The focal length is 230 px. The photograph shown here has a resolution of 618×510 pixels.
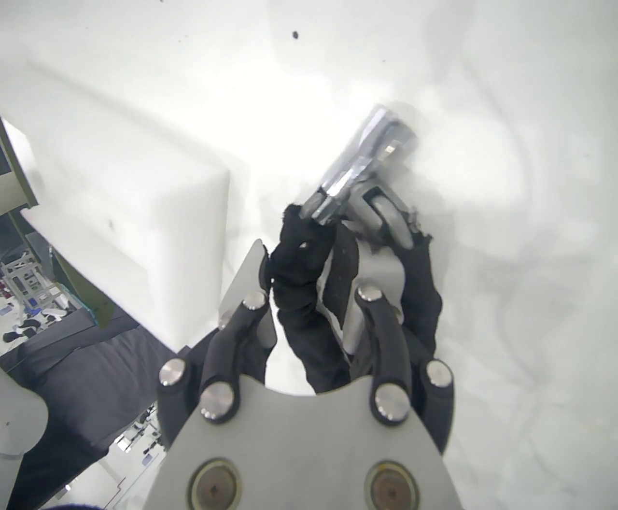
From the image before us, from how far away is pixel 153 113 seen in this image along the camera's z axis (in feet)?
0.45

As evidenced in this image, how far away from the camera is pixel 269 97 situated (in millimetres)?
103

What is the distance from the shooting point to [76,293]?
22.34 inches

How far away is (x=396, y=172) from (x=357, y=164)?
0.84 inches

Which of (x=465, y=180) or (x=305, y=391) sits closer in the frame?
(x=465, y=180)

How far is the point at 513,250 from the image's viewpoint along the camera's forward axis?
0.09 metres

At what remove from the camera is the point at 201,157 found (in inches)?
5.28

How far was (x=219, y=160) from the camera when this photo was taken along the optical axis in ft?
0.44

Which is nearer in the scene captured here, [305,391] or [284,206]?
[284,206]

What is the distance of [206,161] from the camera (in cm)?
13.4

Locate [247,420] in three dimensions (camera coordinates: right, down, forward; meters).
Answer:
(-0.014, 0.041, 0.053)

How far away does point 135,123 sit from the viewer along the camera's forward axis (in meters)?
0.14

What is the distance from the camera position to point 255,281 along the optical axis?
97 millimetres

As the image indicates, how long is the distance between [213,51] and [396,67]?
85 mm

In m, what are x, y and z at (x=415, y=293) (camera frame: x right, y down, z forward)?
(0.042, 0.019, 0.091)

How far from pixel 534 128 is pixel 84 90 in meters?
0.27

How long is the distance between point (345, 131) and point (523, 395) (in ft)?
0.56

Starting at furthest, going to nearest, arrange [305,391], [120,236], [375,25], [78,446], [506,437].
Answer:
[78,446] → [305,391] → [120,236] → [506,437] → [375,25]

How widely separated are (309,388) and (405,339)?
19.8 cm

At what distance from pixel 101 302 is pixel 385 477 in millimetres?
803

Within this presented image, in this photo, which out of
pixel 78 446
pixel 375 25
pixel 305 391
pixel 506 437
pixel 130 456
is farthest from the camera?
pixel 130 456

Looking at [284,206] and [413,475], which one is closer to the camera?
[413,475]

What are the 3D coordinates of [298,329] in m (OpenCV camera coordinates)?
(-0.005, 0.043, 0.118)
